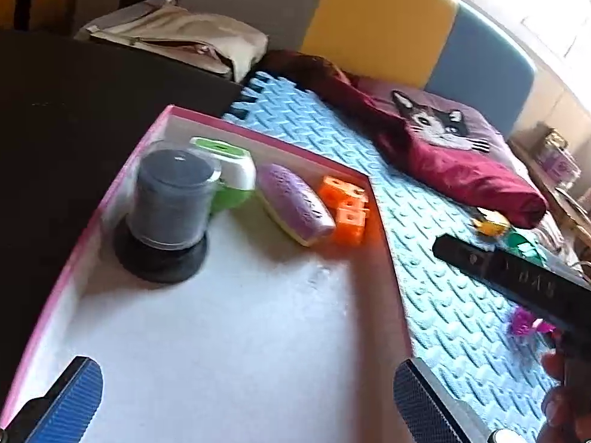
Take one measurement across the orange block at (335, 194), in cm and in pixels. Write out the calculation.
True size ≈ 4.0 cm
Endpoints: (320, 188), (365, 205)
Size in pixels = √((365 − 320)² + (205 − 188)²) = 48 px
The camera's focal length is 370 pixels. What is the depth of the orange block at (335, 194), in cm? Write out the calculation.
Distance = focal length × true size ÷ size in pixels = 370 × 4.0 ÷ 48 = 30.8 cm
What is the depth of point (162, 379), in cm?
16.8
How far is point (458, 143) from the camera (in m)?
0.719
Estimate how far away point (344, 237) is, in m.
0.270
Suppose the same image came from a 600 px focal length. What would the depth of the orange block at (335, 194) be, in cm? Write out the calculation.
Distance = focal length × true size ÷ size in pixels = 600 × 4.0 ÷ 48 = 50.0 cm
